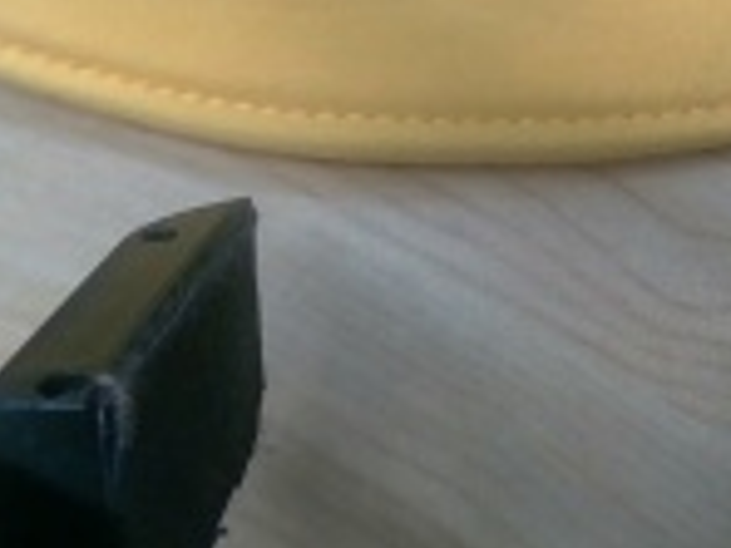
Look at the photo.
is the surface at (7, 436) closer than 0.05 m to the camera No
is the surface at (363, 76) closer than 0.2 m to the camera Yes
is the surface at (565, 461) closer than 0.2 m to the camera Yes
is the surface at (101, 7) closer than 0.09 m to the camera No
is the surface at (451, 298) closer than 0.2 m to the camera Yes
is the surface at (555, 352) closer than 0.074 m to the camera No
